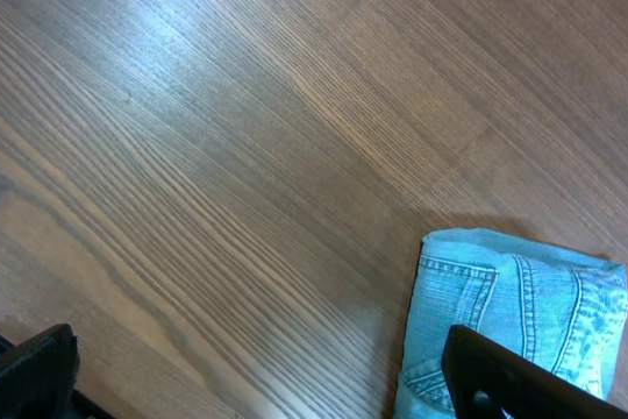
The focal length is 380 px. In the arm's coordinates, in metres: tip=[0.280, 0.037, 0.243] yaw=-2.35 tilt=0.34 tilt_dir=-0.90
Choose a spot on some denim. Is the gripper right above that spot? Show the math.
Denim: at (540, 296)
Going straight down, the gripper lands at: (250, 212)
Gap right in the picture ≈ 0.244 m
Gap up in the picture ≈ -0.061 m
Picture right, in the arm's axes = (cos(yaw), sin(yaw)) = (cos(-2.35), sin(-2.35)) = (-0.703, -0.711)
Picture up, in the arm's axes = (-sin(yaw), cos(yaw)) = (0.711, -0.703)
Move = gap right × picture right + gap up × picture up = 0.244 × (-0.703, -0.711) + (-0.061) × (0.711, -0.703) = (-0.215, -0.131) m
Target = tip + move = (0.280, 0.037) + (-0.215, -0.131) = (0.065, -0.094) m
Length of the move = √((-0.215)² + (-0.131)²) = 0.252 m
Lined up (within 0.02 m)? 0.252 ≥ 0.02, so no
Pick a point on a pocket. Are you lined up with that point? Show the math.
Pocket: at (452, 289)
Going straight down, the gripper lands at: (250, 212)
Gap right in the picture ≈ 0.176 m
Gap up in the picture ≈ -0.060 m
Picture right, in the arm's axes = (cos(yaw), sin(yaw)) = (cos(-2.35), sin(-2.35)) = (-0.703, -0.711)
Picture up, in the arm's axes = (-sin(yaw), cos(yaw)) = (0.711, -0.703)
Move = gap right × picture right + gap up × picture up = 0.176 × (-0.703, -0.711) + (-0.060) × (0.711, -0.703) = (-0.166, -0.083) m
Target = tip + move = (0.280, 0.037) + (-0.166, -0.083) = (0.114, -0.046) m
Length of the move = √((-0.166)² + (-0.083)²) = 0.186 m
Lined up (within 0.02 m)? 0.186 ≥ 0.02, so no
